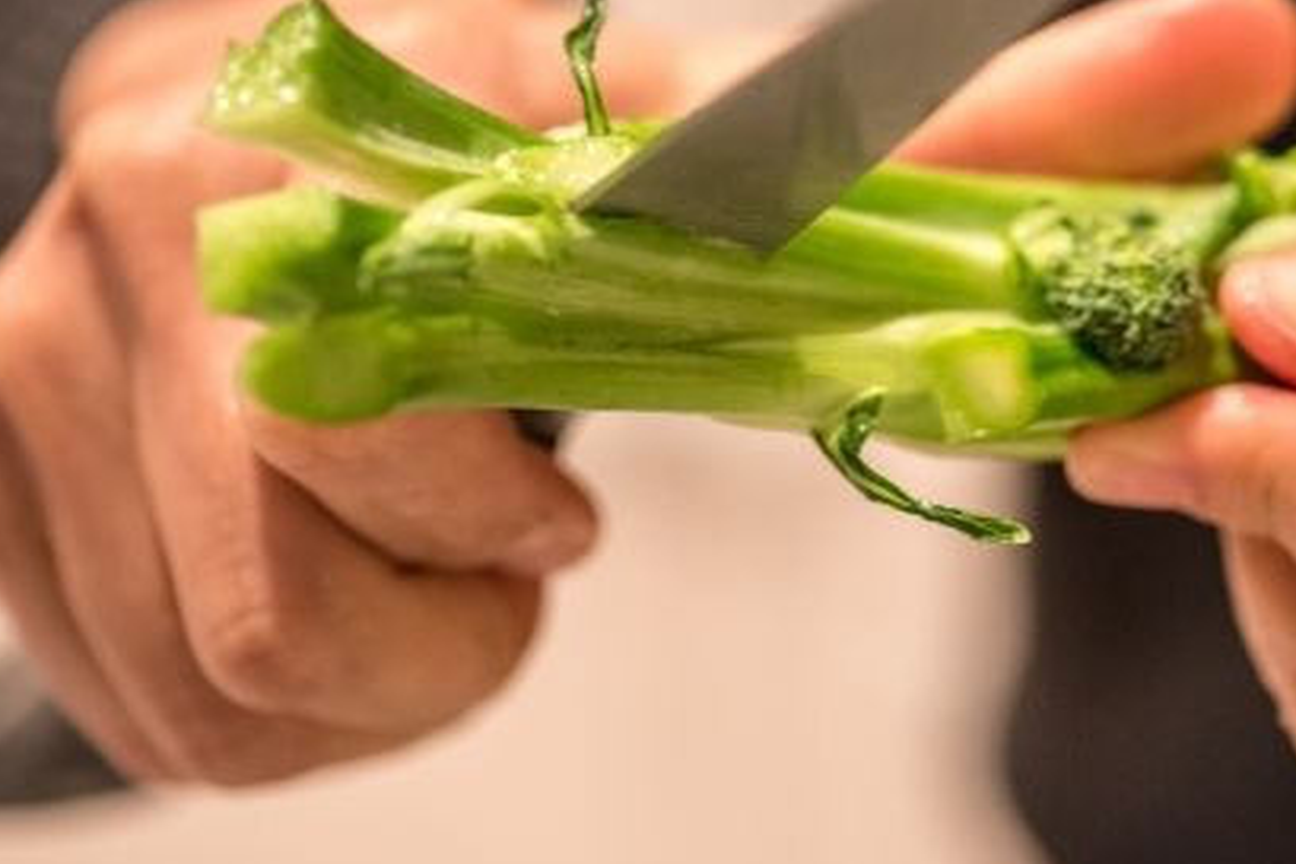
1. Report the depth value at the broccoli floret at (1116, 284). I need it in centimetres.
About 46.1 cm.
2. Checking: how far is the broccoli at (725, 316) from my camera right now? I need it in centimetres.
About 44.3 cm.
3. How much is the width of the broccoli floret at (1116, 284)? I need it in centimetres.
About 1.8 cm.
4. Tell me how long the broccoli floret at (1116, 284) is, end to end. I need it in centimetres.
About 2.6 cm.
